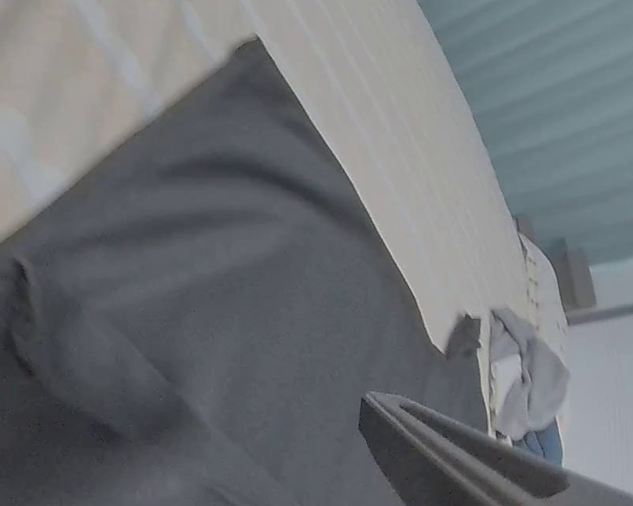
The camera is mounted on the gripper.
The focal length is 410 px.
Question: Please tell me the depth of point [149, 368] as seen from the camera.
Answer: 0.149 m

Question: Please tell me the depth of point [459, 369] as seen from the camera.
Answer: 0.513 m

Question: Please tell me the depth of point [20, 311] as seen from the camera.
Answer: 0.110 m

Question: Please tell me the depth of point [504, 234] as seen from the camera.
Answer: 1.207 m

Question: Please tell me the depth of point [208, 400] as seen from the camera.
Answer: 0.173 m

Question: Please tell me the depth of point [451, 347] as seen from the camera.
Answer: 0.509 m

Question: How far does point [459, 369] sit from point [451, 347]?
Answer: 0.031 m

